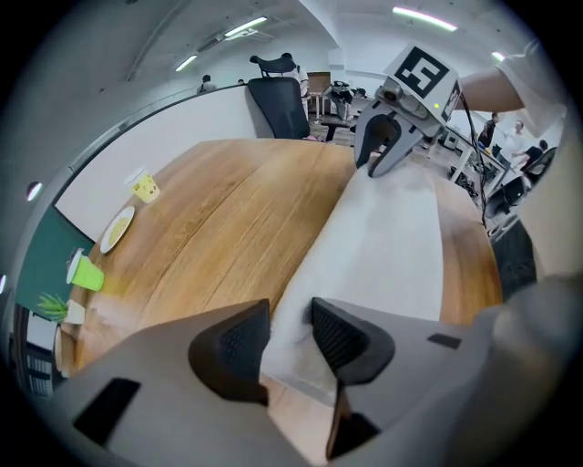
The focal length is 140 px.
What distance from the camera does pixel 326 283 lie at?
11.2 cm

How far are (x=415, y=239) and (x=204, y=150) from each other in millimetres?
631

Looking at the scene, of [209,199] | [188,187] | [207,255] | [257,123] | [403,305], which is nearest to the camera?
[403,305]

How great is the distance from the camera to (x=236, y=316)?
68mm

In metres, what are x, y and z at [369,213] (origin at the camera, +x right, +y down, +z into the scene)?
(0.089, -0.021, 0.141)

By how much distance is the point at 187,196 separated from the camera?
0.810 feet

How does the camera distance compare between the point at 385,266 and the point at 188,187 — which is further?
the point at 188,187

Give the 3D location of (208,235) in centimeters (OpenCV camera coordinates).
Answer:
(-11.8, 0.5, 18.1)

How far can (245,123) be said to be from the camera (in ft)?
2.35

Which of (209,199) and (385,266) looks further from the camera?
(209,199)

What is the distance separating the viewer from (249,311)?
7.7 centimetres

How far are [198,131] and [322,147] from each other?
0.59 m

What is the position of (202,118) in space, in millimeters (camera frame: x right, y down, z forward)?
(-413, -540, 467)

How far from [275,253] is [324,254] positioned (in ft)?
0.20

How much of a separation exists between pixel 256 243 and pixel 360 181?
171mm

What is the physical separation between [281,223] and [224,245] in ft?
0.26

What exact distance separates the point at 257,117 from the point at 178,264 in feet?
3.41

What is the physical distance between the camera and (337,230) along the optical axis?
0.428 feet

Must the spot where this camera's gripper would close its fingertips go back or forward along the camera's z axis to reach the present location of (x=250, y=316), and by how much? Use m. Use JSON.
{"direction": "back", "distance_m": 0.038}

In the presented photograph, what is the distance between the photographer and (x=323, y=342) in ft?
0.25

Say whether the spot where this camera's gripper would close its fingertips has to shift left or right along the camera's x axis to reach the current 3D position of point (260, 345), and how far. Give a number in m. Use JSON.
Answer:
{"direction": "left", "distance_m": 0.029}

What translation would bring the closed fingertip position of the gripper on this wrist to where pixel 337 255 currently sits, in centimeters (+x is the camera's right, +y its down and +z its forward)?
(3.5, -3.2, 1.2)

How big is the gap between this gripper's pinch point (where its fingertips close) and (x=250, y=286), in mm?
56

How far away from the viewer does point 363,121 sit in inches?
6.58

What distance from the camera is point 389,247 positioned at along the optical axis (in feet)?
0.40

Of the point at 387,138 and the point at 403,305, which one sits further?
the point at 387,138

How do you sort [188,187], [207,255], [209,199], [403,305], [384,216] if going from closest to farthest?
1. [403,305]
2. [384,216]
3. [207,255]
4. [209,199]
5. [188,187]
